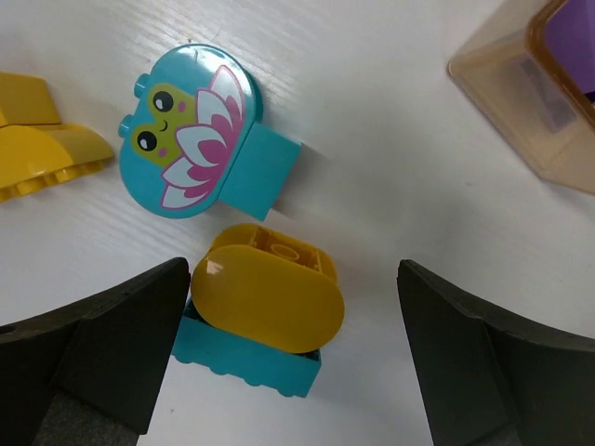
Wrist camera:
If the yellow lego at x=46, y=152 were nudged slightly to the right from the camera's view, would the yellow lego at x=46, y=152 and the yellow-orange lego at x=263, y=287 end up closer together or further apart?
Answer: Closer together
From the camera's view, to sweep the yellow lego at x=46, y=152 away from the gripper, do you sweep to the left?
Answer: Yes
Once the picture is rotated 180 degrees, which would have the larger top-origin y pixel value, the yellow-orange lego at x=263, y=287 or the yellow lego at x=46, y=152?
Answer: The yellow lego
